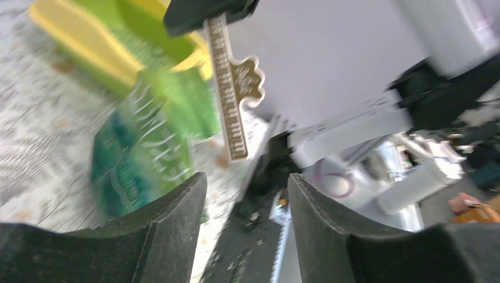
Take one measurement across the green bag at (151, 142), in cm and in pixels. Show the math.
Physical span ≈ 23.4 cm
Edges: (104, 211), (199, 75)
Span in the image = √((199 - 104)² + (211 - 75)²) = 166 px
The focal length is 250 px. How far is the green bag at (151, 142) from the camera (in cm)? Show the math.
Depth = focal length · physical span / span in the image = 250 · 23.4 / 166 = 35.2 cm
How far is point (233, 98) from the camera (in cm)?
23.3
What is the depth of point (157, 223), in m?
0.075
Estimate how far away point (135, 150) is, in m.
0.318
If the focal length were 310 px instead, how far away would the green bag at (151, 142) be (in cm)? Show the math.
Depth = focal length · physical span / span in the image = 310 · 23.4 / 166 = 43.7 cm
